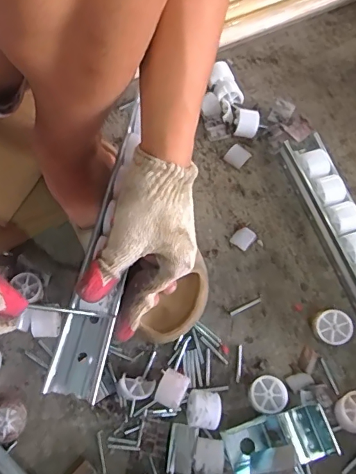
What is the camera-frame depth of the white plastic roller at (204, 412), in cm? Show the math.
Opposite edges: (204, 389), (204, 429)
Real span parallel to the image plane ~ 4.0 cm
Span in pixels = 429 - 389 = 40 px
Focal length ~ 440 px
Distance from the camera = focal length * real span / span in pixels = 440 * 4.0 / 40 = 44.0 cm
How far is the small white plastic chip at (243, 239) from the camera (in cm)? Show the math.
Opposite edges: (249, 228), (234, 245)
Real span parallel to the image plane ~ 2.7 cm
Span in pixels = sqrt((249 - 234)**2 + (245 - 228)**2) = 23 px
Distance from the camera = focal length * real span / span in pixels = 440 * 2.7 / 23 = 51.7 cm
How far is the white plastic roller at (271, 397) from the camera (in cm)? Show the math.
Opposite edges: (248, 394), (288, 394)
Real span parallel to the image plane ~ 4.0 cm
Span in pixels = 288 - 248 = 40 px
Distance from the camera = focal length * real span / span in pixels = 440 * 4.0 / 40 = 44.0 cm
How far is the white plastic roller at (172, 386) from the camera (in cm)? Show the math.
Opposite edges: (179, 372), (164, 406)
Real span parallel to the image plane ~ 3.7 cm
Span in pixels = sqrt((179 - 164)**2 + (406 - 372)**2) = 37 px
Distance from the camera = focal length * real span / span in pixels = 440 * 3.7 / 37 = 44.0 cm
